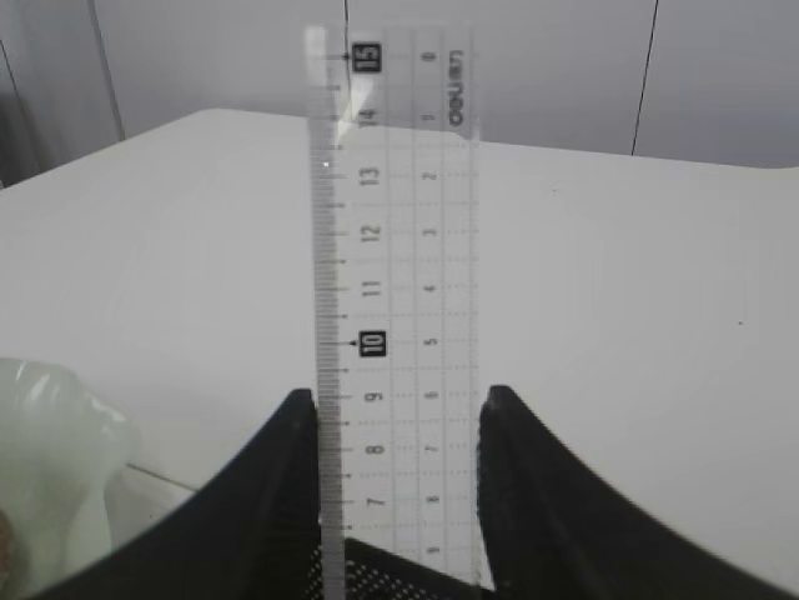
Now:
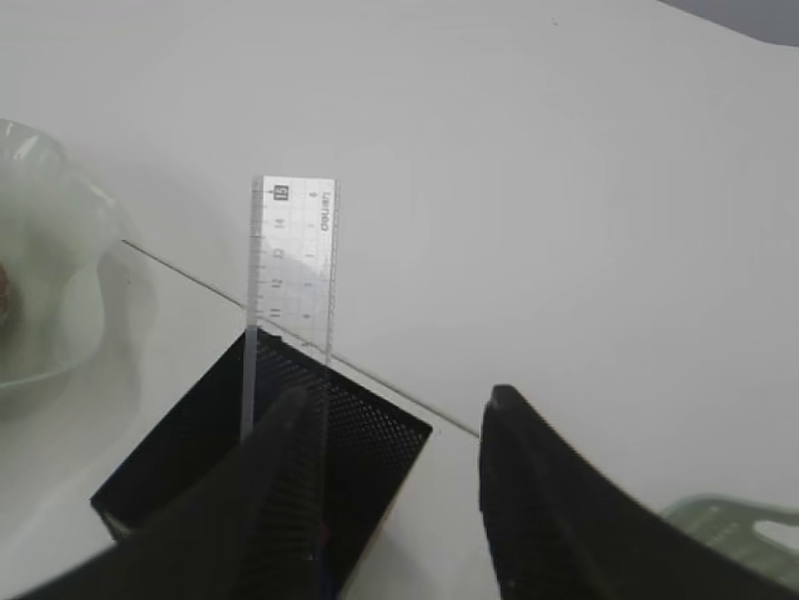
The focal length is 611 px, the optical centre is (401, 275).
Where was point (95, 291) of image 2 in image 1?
[100, 522]
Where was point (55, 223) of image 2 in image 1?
[65, 459]
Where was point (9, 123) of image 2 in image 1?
[22, 363]
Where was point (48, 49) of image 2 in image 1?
[74, 303]
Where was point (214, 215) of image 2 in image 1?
[240, 425]
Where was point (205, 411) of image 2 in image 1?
out of view
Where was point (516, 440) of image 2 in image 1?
on the gripper
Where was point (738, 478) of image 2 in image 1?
out of view
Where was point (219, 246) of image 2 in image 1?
hidden
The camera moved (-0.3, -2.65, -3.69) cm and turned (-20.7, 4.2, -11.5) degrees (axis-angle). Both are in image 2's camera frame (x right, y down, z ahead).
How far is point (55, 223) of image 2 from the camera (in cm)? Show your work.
In image 1: (65, 459)
Lens distortion: small
Corrected for the turn = (65, 459) rotated by (20.7, -4.2, 11.5) degrees = (4, 161)
Shift in y = 161 - 223 = -62 px
Pixels from centre = 161 - 275 = -114 px
Depth = (focal length · move down - pixels from centre · move ahead) / shift = (611 · (-2.65) - (-114) · (-3.69)) / (-62) = (-1619.15 - 420.66) / (-62) = -2039.81 / (-62) = 32.9 cm
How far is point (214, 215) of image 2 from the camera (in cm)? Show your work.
In image 1: (240, 425)
Lens distortion: small
Corrected for the turn = (240, 425) rotated by (20.7, -4.2, 11.5) degrees = (188, 163)
Shift in y = 163 - 215 = -52 px
Pixels from centre = 163 - 275 = -112 px
Depth = (focal length · move down - pixels from centre · move ahead) / shift = (611 · (-2.65) - (-112) · (-3.69)) / (-52) = (-1619.15 - 413.28) / (-52) = -2032.43 / (-52) = 39.1 cm
